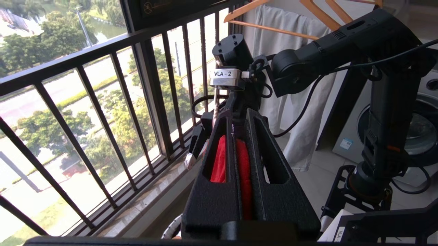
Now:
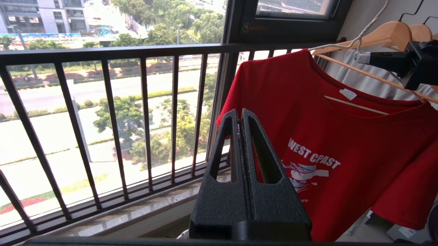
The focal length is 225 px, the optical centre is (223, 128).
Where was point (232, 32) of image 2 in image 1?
[134, 18]
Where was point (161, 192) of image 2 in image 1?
[127, 203]
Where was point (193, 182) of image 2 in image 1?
[156, 180]
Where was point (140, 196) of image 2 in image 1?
[106, 218]
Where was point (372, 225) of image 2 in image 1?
[320, 149]
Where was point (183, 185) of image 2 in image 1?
[147, 187]
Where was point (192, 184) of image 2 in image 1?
[156, 182]
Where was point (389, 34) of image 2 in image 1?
out of view
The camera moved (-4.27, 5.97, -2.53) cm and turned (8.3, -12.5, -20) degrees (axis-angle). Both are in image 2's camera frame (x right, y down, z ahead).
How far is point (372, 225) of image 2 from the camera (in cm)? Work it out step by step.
Match in image 1: (320, 149)
Lens distortion: small
With the camera's turn undone = (320, 149) rotated by (-8.3, 12.5, 20) degrees = (367, 234)
Shift in y = 234 - 225 = 9 px, too small to triangulate
Estimated depth ≈ 155.2 cm
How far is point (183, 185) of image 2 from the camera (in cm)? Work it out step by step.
Match in image 1: (147, 187)
Lens distortion: small
With the camera's turn undone = (147, 187) rotated by (-8.3, 12.5, 20) degrees = (175, 197)
Shift in y = 197 - 185 = 12 px
Pixels from centre = 197 - 128 = 69 px
Depth = (focal length * move down - pixels from centre * move ahead) / shift = (225 * 5.97 - 69 * (-2.53)) / 12 = (1343.25 - (-174.57)) / 12 = 1517.82 / 12 = 126.5 cm
